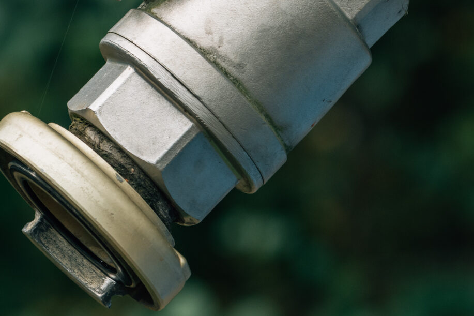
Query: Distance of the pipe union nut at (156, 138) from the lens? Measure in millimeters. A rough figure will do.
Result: 548 mm
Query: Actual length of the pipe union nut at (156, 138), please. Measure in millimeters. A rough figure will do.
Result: 62 mm
